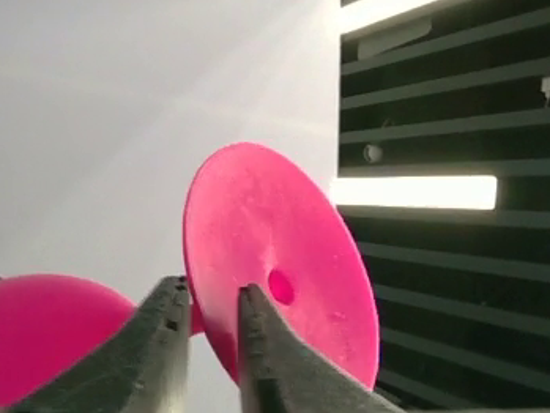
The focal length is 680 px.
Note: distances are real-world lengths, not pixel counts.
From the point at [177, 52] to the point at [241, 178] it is 706 millimeters.
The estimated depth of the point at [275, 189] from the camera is 176 millimeters.
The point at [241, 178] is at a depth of 163 millimeters.
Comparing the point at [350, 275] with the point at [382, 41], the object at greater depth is the point at [382, 41].
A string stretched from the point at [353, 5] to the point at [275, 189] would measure 3240 millimeters.
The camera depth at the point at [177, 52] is 835 millimeters.
